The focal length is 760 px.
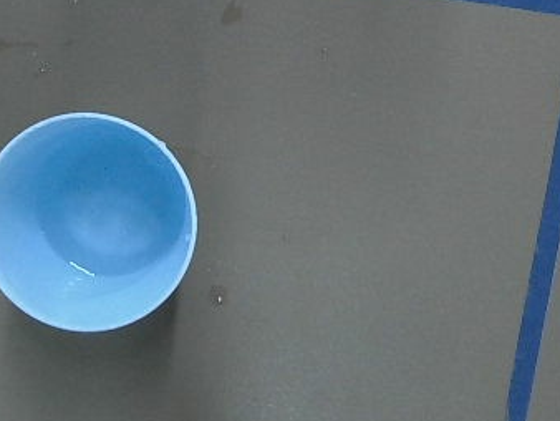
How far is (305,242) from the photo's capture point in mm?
348

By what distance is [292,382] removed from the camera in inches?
14.09

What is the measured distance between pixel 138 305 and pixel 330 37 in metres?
0.145

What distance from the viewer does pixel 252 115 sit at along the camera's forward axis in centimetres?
33.8

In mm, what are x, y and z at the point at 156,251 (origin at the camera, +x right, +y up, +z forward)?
(-53, -18, 330)

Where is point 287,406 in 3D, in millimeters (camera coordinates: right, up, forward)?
(3, -89, 360)

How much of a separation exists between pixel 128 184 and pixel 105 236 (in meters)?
0.025

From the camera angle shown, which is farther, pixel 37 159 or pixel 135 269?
pixel 135 269

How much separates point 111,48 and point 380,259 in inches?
5.99

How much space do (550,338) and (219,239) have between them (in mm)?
154

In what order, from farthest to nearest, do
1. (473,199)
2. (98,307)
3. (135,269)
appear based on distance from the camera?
1. (473,199)
2. (135,269)
3. (98,307)

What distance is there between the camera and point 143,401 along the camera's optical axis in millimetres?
356

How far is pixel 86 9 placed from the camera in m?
0.326

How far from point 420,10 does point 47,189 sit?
0.587 feet

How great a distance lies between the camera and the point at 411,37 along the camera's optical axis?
0.337 meters

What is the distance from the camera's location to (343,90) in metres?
0.339

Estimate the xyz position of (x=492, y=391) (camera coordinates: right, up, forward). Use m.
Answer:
(0.094, -0.080, 0.364)

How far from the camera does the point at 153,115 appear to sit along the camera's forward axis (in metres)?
0.336

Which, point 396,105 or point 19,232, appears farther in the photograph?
point 396,105

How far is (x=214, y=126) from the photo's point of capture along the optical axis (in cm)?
33.8

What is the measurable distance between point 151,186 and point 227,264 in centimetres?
5.0

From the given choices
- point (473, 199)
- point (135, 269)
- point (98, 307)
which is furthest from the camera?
point (473, 199)

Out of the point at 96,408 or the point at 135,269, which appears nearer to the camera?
the point at 135,269
